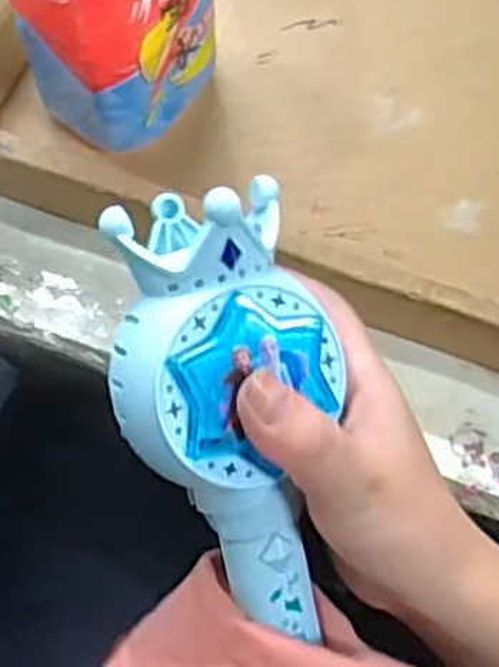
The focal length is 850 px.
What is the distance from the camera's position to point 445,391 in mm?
420

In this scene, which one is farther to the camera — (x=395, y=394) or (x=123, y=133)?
(x=123, y=133)

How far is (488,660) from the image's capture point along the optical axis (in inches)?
12.48

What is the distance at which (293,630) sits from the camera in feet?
1.02

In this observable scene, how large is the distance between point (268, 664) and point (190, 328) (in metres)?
0.12

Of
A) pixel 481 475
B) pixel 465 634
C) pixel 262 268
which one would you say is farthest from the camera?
pixel 481 475

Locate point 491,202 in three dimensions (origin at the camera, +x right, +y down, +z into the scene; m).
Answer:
(0.128, -0.070, 0.447)

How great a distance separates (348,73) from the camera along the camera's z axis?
0.47 meters

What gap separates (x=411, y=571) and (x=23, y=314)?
9.15 inches

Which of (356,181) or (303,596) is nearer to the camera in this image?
(303,596)

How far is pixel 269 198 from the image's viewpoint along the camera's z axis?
299 mm

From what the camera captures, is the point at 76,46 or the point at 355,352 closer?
the point at 355,352

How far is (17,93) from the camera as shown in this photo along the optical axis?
461 millimetres

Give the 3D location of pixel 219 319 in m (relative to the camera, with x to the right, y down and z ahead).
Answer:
(-0.010, -0.005, 0.273)

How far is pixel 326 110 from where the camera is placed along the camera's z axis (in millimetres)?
466

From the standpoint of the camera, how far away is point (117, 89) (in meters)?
0.39

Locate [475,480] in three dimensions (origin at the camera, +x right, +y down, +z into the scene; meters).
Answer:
(0.106, 0.068, 0.409)

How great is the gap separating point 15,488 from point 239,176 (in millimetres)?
224

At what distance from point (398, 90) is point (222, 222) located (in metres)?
0.24

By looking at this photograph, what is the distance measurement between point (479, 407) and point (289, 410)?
0.597 ft

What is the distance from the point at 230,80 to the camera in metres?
0.47

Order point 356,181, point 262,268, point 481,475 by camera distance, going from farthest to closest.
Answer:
point 356,181 > point 481,475 > point 262,268
